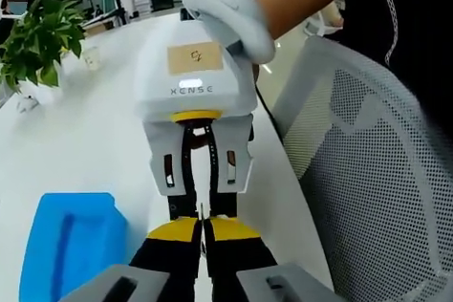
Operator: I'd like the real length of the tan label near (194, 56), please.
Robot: 0.024 m
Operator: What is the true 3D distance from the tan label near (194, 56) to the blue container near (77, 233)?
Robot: 0.267 m
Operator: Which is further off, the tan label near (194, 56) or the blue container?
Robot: The blue container
